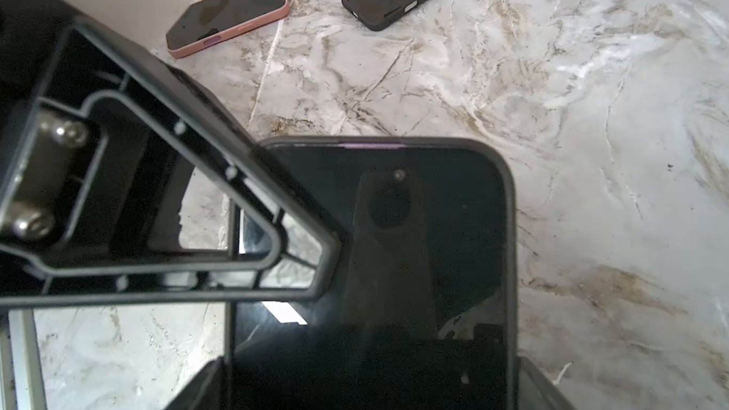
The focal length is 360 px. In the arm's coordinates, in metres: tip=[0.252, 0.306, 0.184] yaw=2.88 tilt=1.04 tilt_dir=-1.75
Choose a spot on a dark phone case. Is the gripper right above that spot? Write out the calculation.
Dark phone case: pixel (395, 15)
Where the gripper would land: (364, 377)
Gap right in the image ≈ 0.015 m
Gap up in the image ≈ 0.342 m
Image right, in the arm's axes = (cos(yaw), sin(yaw)) = (cos(2.88), sin(2.88)) = (-0.966, 0.259)
Image up, in the arm's axes = (-sin(yaw), cos(yaw)) = (-0.259, -0.966)
Move = gap right * image right + gap up * image up = 0.015 * (-0.966, 0.259) + 0.342 * (-0.259, -0.966) = (-0.103, -0.326) m
Goal = tip + move = (0.252, 0.306) + (-0.103, -0.326) = (0.149, -0.020) m
Length of the move = sqrt((-0.103)^2 + (-0.326)^2) = 0.342 m
Lined up (within 0.02 m)? 0.342 >= 0.02, so no
